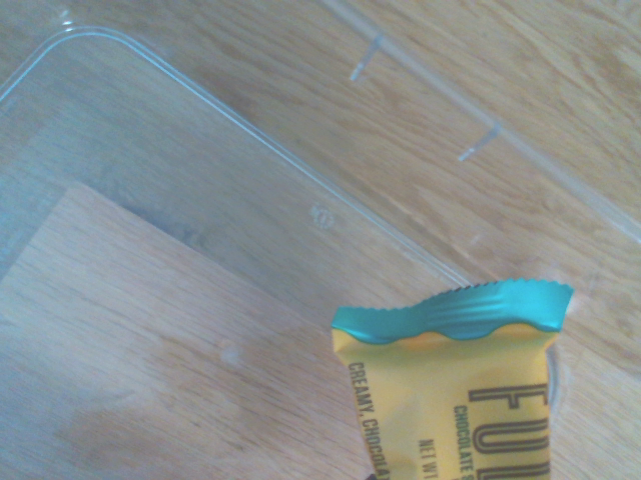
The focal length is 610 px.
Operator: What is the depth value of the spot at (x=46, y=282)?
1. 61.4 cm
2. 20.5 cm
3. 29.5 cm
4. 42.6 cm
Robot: 2
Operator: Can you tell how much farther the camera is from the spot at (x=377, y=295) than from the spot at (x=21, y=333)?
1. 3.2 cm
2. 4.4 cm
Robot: 1
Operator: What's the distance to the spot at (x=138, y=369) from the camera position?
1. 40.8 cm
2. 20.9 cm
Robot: 2
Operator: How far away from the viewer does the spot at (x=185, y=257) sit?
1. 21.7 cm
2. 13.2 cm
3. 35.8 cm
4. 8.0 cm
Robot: 1
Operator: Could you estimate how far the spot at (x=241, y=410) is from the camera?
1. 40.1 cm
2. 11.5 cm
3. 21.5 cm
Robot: 3
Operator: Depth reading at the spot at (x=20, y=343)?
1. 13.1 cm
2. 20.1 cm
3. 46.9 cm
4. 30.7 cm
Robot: 2
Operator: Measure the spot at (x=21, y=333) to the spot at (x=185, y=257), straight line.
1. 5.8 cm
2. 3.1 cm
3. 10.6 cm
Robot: 1
